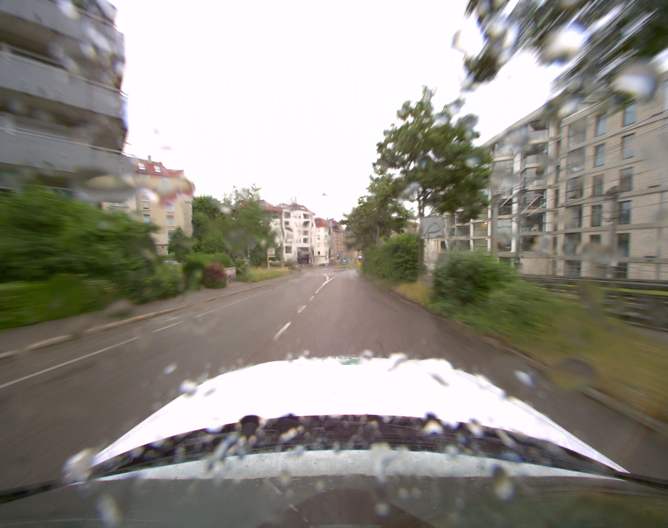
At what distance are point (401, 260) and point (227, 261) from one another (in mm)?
14751

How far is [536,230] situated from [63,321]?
41581 millimetres

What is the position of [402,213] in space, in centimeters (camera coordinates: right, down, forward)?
(509, -385, 2003)

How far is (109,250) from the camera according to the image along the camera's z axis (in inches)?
359

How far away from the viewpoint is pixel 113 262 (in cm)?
880

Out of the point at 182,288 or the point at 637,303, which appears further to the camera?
the point at 182,288

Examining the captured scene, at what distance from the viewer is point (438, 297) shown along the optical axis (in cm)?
816

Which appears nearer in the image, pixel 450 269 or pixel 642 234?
pixel 450 269

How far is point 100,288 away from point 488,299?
11779mm

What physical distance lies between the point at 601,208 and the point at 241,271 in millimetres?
35450

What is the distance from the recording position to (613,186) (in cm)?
2121

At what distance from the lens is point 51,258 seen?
23.7ft

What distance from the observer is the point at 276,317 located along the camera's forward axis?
771 centimetres

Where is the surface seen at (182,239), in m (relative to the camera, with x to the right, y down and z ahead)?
(-20.22, -3.00, 32.43)

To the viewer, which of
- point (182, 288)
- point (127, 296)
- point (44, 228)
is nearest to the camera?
point (44, 228)

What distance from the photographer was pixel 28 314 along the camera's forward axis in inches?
254

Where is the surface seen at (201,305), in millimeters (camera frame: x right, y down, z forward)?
(-6047, 1854, 10992)

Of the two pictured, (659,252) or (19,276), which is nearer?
(19,276)

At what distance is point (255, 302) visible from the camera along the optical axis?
1146 cm

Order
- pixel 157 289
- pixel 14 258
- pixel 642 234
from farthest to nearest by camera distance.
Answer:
pixel 642 234 → pixel 157 289 → pixel 14 258

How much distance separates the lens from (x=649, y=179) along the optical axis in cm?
2079

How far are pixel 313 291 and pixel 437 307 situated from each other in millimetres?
8717

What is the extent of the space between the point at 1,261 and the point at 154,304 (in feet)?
14.7
